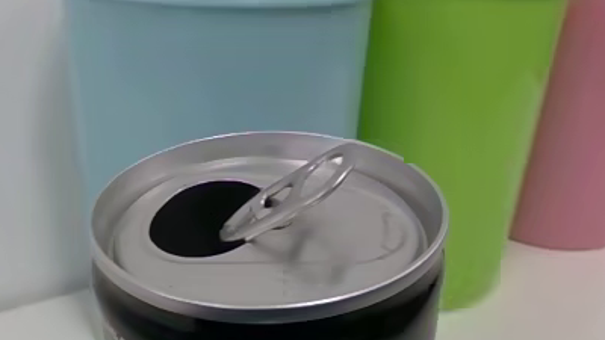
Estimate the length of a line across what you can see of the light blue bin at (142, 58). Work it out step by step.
Actual size ≈ 14.4 cm
Opposite edges: (74, 89), (364, 55)
Size in pixels = √((364 − 74)² + (89 − 55)²) = 292 px
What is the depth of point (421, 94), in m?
0.35
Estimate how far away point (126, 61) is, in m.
0.26
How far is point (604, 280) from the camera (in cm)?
47.8
